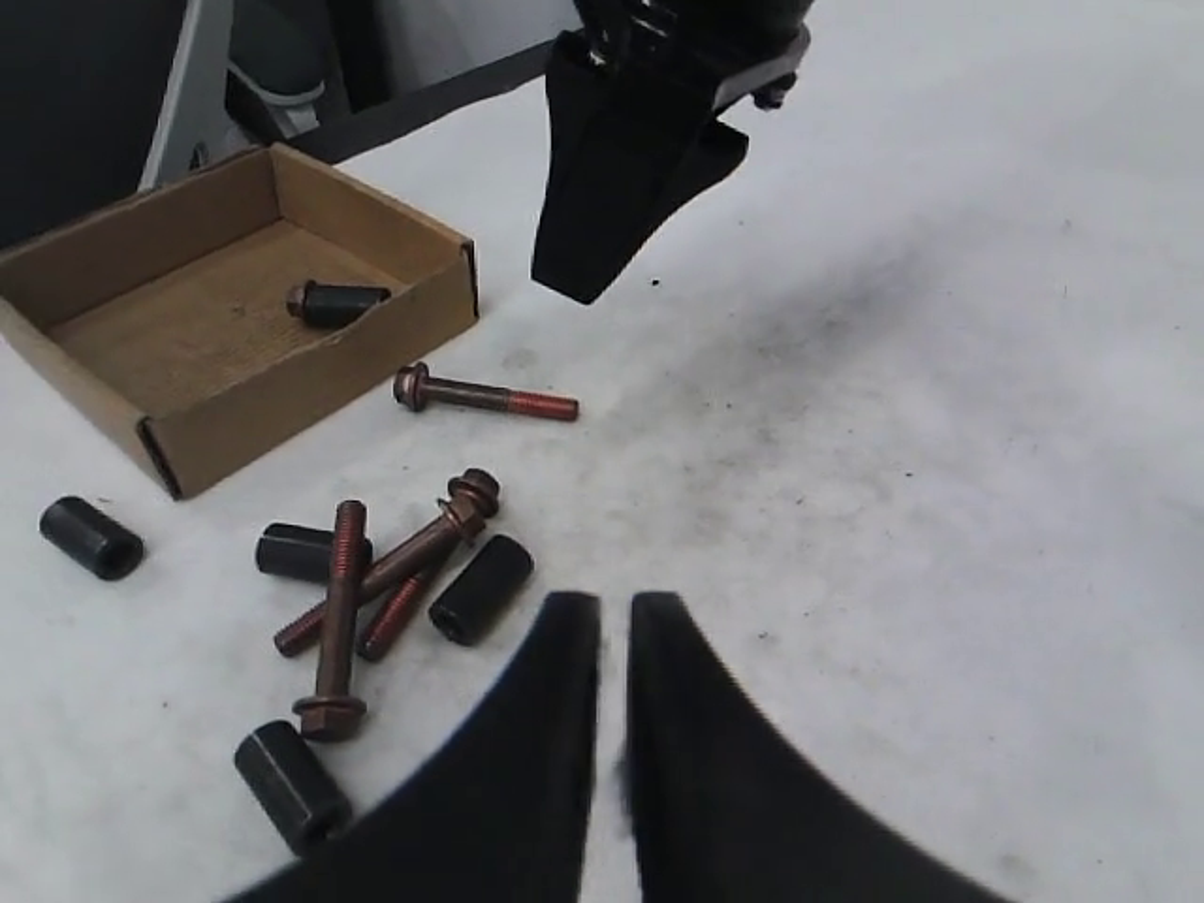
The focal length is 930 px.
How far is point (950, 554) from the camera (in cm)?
31.0
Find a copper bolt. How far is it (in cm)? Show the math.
Position in the image: (399, 610)
Endpoints: (363, 657), (430, 564)
Span in pixels = √((430 − 363)² + (657 − 564)²) = 115 px
True span ≈ 3.5 cm
Distance from the camera = focal length × true span ÷ span in pixels = 930 × 3.5 ÷ 115 = 28.3 cm
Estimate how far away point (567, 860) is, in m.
0.065
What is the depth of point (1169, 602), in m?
0.292
